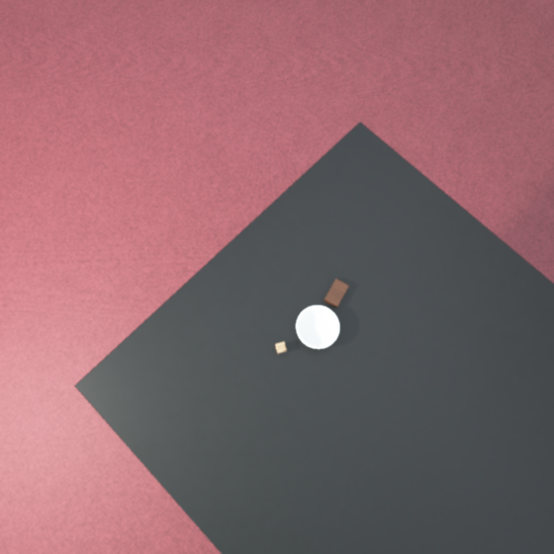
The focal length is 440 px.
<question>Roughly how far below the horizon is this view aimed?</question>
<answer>About 75°.</answer>
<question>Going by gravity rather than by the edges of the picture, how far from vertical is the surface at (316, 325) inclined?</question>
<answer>About 90°.</answer>
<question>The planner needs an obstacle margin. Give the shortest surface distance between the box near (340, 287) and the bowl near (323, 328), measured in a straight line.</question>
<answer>About 2.0cm.</answer>
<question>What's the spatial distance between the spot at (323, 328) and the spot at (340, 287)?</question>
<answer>About 9.7cm.</answer>
